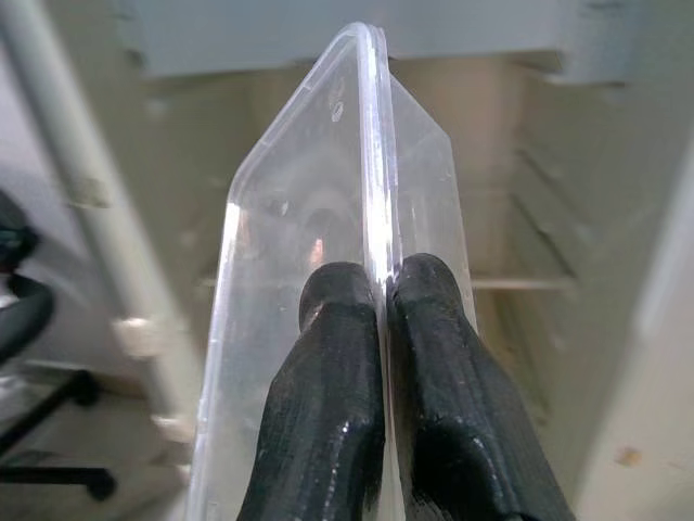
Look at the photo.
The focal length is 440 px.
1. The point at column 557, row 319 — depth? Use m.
The point at column 557, row 319 sits about 0.453 m away.
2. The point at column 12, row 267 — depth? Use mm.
852 mm or so.
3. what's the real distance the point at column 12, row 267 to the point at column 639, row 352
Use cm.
About 101.7 cm apart.
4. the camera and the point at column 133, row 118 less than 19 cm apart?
no
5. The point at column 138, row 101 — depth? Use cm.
Depth: 36.6 cm.
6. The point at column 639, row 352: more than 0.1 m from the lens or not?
yes
